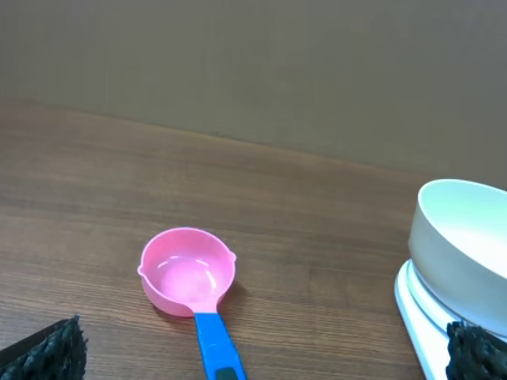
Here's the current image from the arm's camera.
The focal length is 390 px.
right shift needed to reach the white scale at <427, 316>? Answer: yes
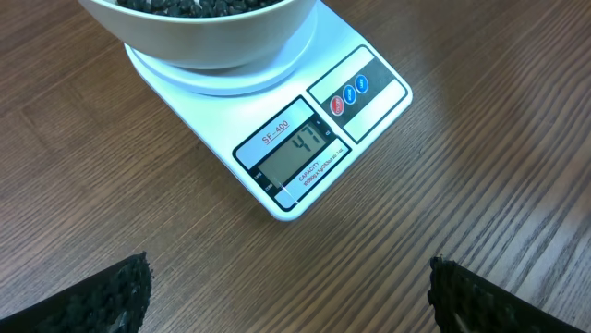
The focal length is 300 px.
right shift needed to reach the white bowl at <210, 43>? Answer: no
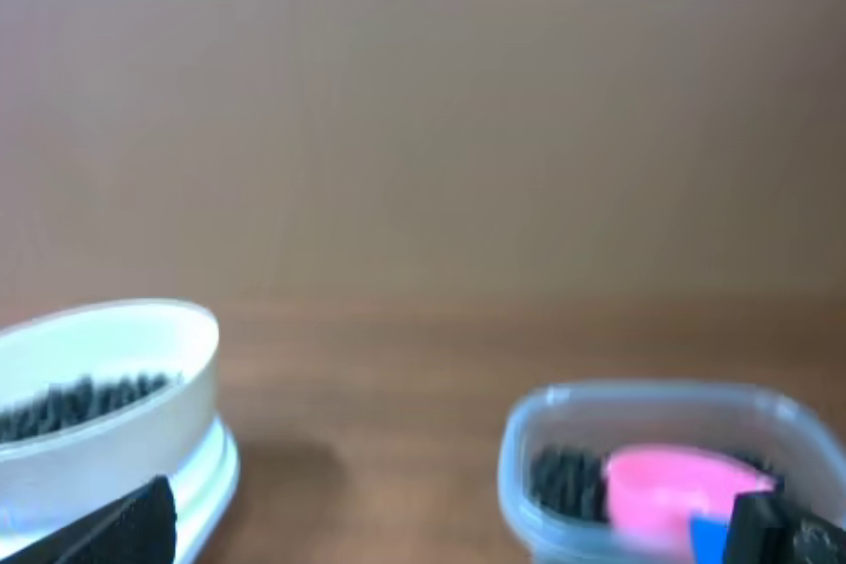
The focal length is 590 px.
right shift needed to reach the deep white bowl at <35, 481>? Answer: no
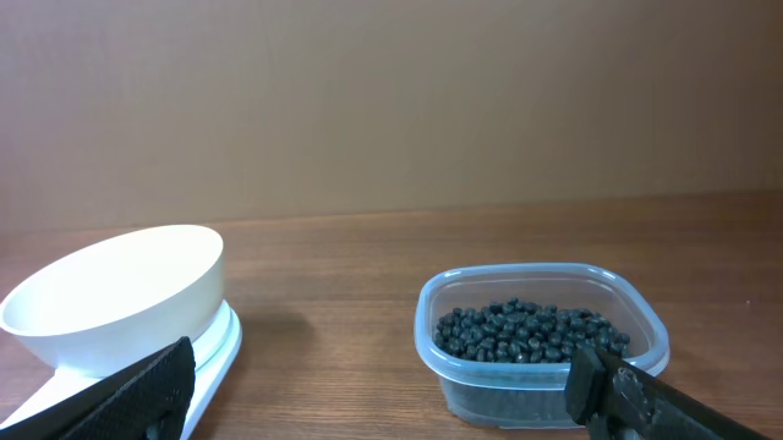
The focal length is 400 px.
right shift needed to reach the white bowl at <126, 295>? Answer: no
